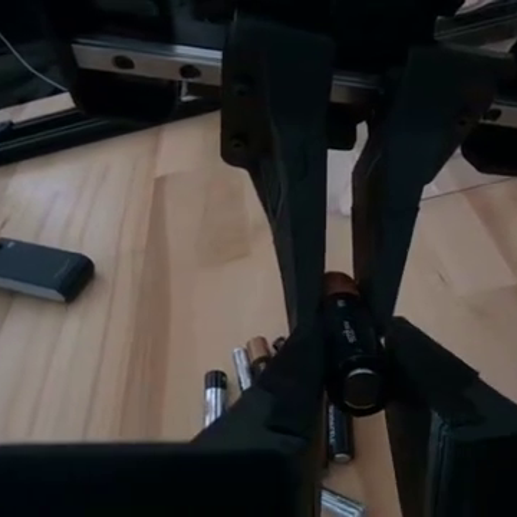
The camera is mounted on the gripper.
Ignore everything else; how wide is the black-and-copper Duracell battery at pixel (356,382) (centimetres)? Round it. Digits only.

1

